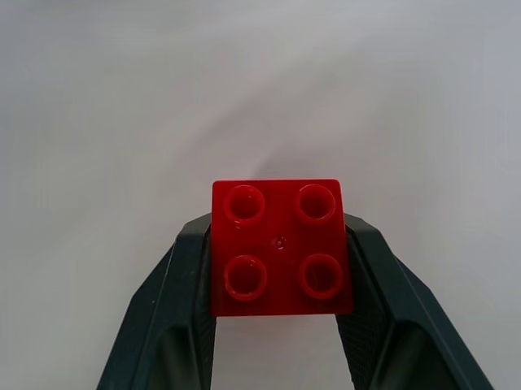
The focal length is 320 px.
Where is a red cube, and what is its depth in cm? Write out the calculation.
Position in the image: (279, 239)
Edge pixels: (211, 248), (346, 246)
Size in the image = √((346 - 211)² + (248 - 246)²) = 135 px
Real size ≈ 3.1 cm
Depth = focal length · real size / size in the image = 320 · 3.1 / 135 = 7.3 cm
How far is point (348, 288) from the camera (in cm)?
7.2
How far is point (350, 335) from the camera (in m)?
0.074
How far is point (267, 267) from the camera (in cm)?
7.3
